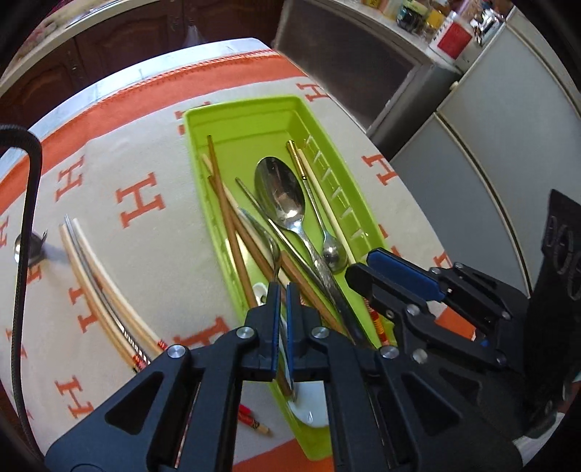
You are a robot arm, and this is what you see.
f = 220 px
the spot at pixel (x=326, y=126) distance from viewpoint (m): 0.267
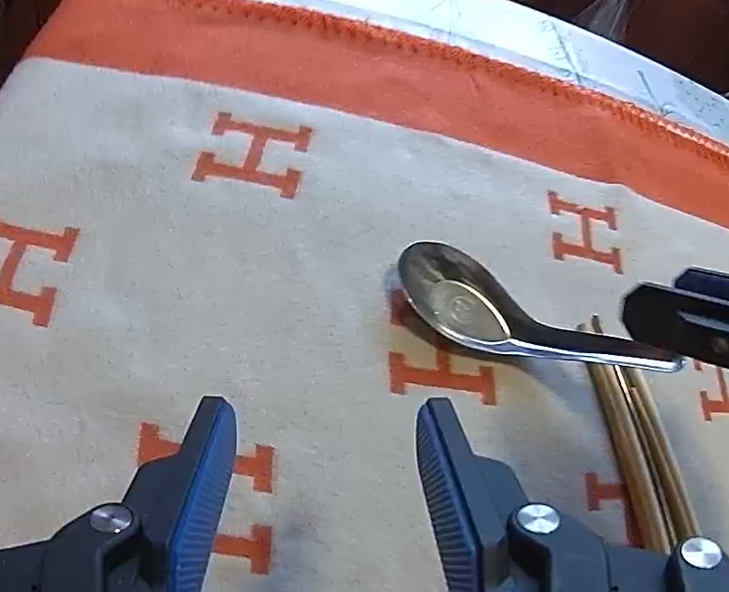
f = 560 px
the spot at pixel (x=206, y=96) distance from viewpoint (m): 0.255
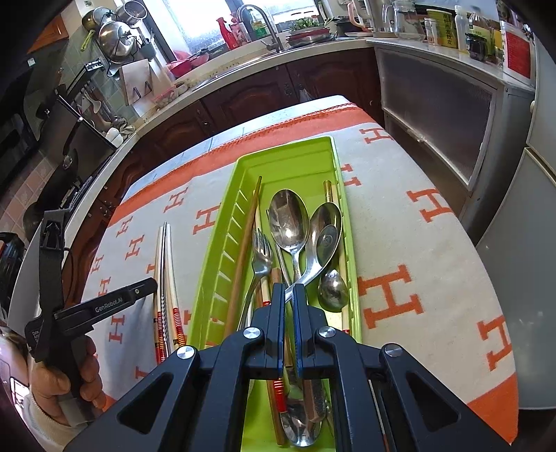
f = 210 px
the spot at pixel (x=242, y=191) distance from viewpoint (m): 0.240
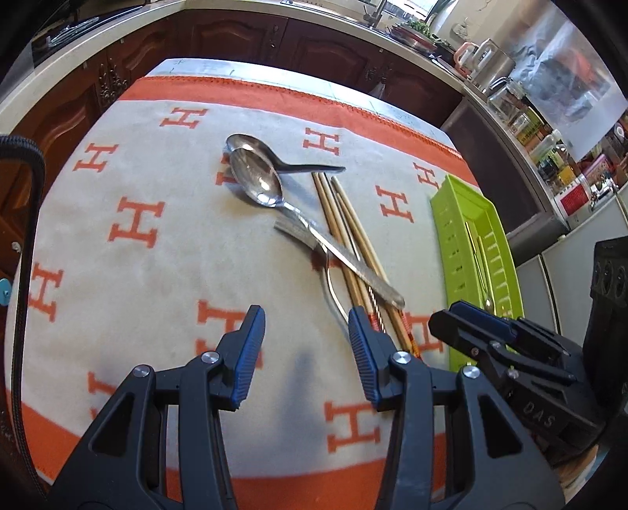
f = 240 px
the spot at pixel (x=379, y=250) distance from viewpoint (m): 0.229
